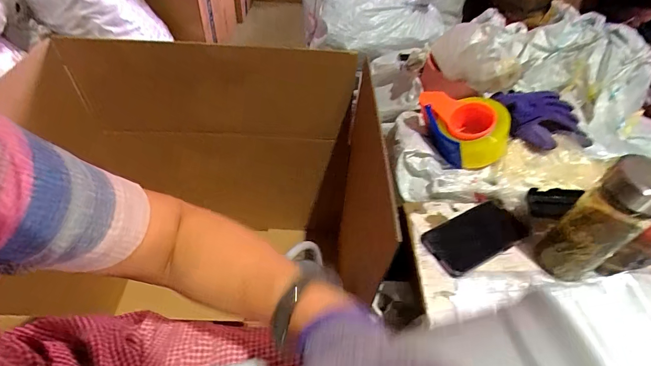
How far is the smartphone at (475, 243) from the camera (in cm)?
57.0
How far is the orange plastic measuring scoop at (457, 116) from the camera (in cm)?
65.0
